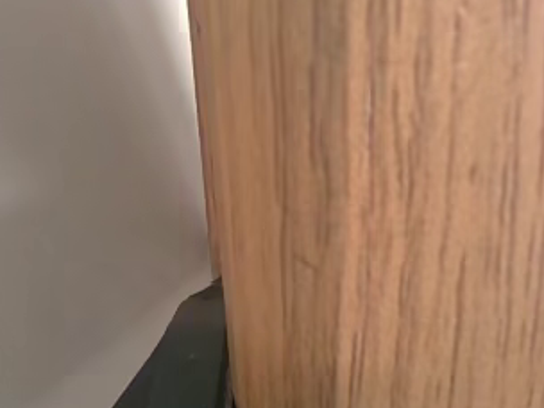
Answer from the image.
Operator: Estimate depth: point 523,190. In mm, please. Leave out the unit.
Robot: 53
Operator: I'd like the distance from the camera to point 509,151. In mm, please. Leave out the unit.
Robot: 52
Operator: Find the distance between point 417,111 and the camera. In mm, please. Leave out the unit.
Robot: 50
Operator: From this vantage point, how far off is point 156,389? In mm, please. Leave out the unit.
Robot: 67
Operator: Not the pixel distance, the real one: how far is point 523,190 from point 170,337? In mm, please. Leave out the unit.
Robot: 39
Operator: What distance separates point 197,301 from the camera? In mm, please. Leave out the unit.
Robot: 81
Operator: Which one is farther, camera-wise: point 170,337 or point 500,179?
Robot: point 170,337
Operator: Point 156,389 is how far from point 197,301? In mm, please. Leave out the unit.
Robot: 16
